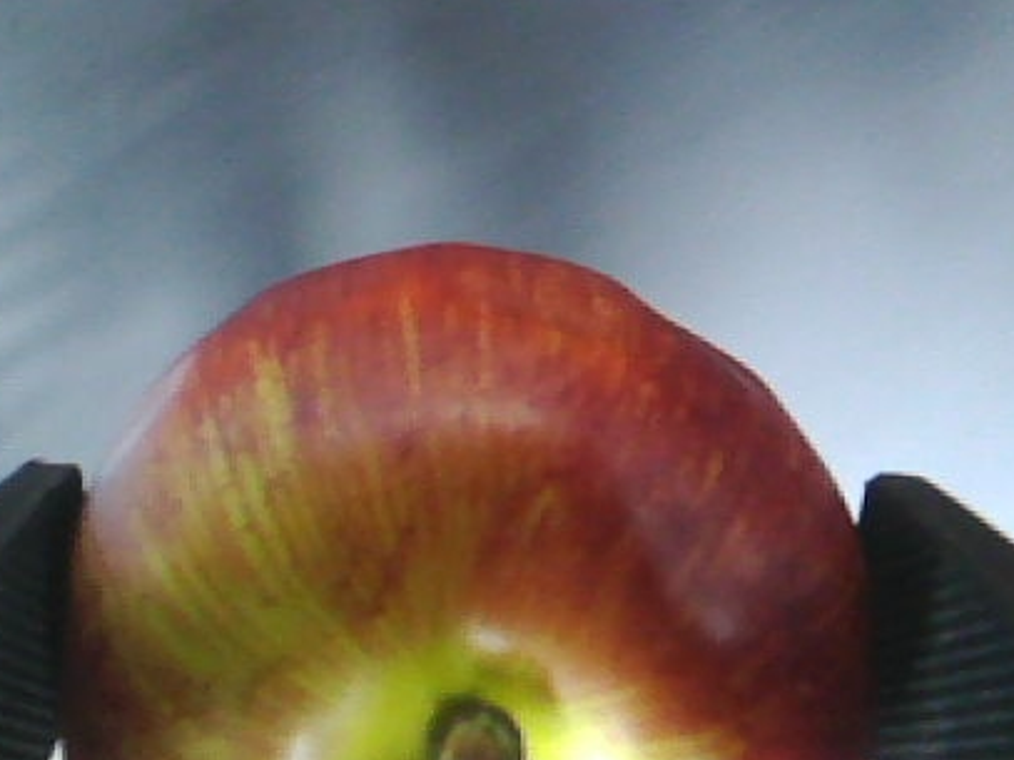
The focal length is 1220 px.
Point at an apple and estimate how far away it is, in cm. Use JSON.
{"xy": [467, 576], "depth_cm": 8.7}
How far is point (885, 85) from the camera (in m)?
0.264
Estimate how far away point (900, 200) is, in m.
0.281
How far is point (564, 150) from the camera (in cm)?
26.1
